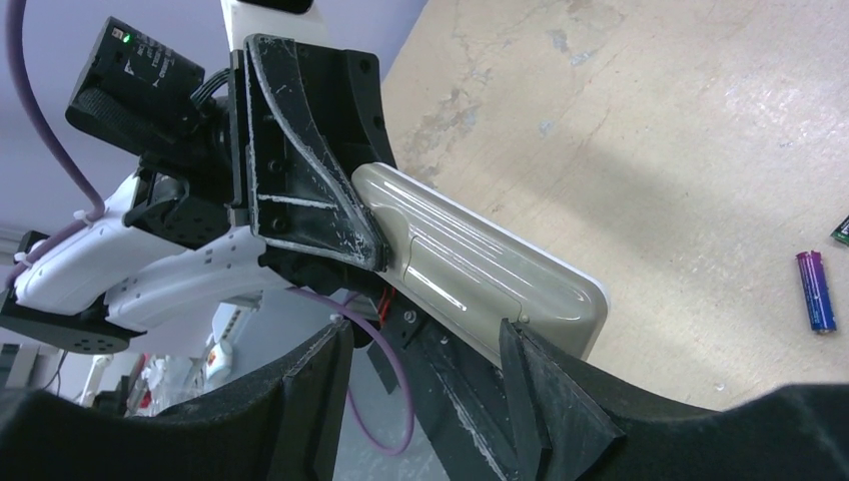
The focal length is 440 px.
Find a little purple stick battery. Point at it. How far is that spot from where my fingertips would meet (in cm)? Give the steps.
Where the fingertips would meet: at (426, 323), depth: about 14.8 cm
Little purple stick battery: at (809, 260), depth: about 23.8 cm
Ahead = object depth - fingertip depth = 23.8 - 14.8 = 9.0 cm
Right of the fingertips: about 21.1 cm
Down from the fingertips: about -1.9 cm
Total distance = sqrt(ahead^2 + right^2 + down^2) = sqrt(9.0^2 + 21.1^2 + (-1.9)^2) = 23.0 cm
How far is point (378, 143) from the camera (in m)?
0.226
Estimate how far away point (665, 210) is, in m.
0.309
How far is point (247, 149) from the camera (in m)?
0.214
